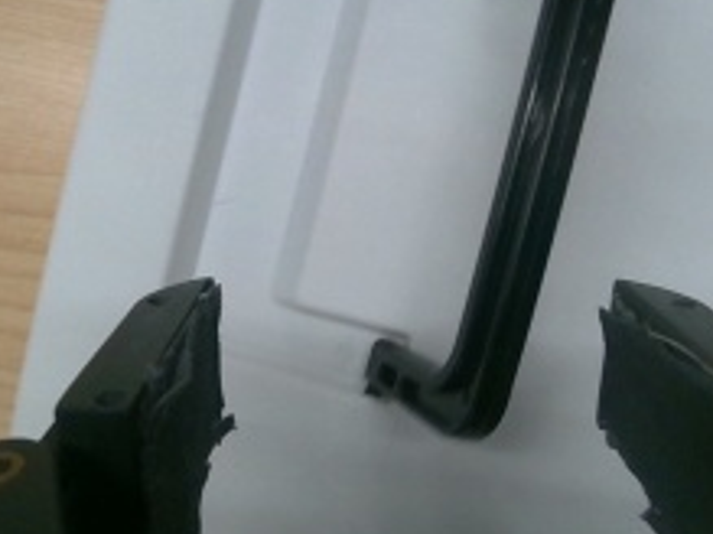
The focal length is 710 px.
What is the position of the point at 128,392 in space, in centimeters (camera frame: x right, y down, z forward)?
(-2.3, 1.3, 7.2)

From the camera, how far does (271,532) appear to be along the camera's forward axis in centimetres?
16.3

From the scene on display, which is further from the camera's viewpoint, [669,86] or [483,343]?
[669,86]

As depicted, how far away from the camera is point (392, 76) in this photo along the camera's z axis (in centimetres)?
16.6

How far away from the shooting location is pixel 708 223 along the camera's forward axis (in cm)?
15.3

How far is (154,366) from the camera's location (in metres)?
0.078

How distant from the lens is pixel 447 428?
4.94 inches

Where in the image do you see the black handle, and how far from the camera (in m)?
[525,193], 0.118 m

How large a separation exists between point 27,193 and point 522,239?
153 mm

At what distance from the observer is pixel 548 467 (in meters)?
0.155

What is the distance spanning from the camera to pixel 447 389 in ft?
0.414

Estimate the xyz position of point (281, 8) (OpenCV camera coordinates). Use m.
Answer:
(-0.018, -0.062, 0.172)

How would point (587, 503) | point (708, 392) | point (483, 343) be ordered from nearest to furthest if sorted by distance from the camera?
1. point (708, 392)
2. point (483, 343)
3. point (587, 503)

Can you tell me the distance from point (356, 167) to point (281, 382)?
0.053 m

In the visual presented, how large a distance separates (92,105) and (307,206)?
0.059 meters

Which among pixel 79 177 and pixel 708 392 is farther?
pixel 79 177

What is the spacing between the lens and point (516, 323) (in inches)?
4.64

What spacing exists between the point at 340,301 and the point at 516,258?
56 mm
